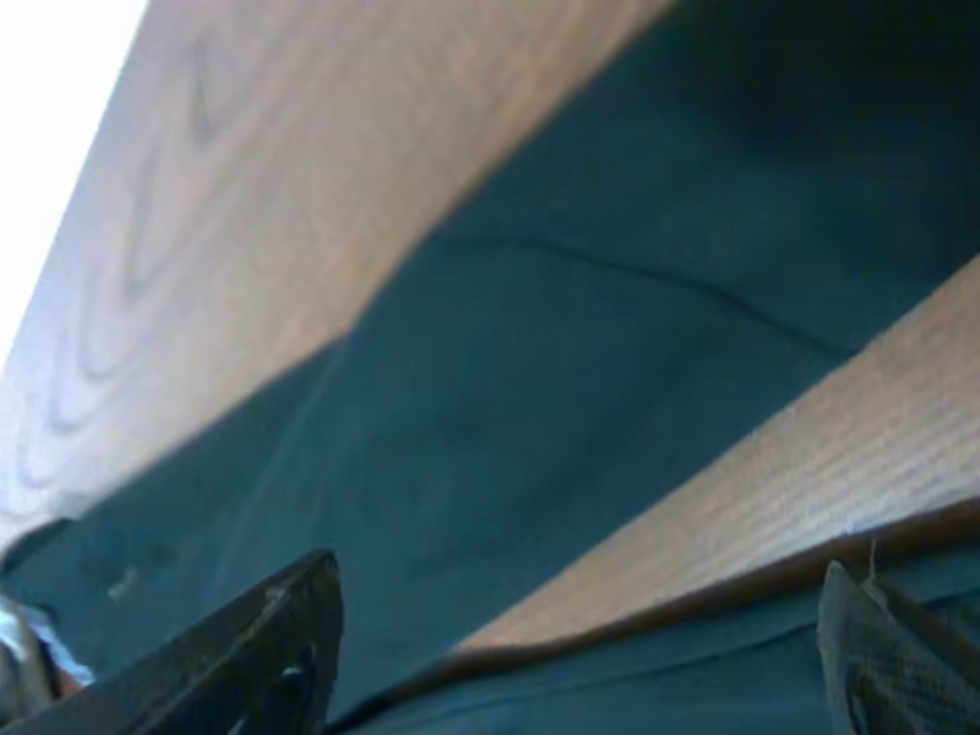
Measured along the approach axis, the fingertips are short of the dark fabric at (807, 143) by 11.3cm.
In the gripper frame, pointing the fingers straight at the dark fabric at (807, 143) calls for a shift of 5.9cm to the right and 5.2cm up.
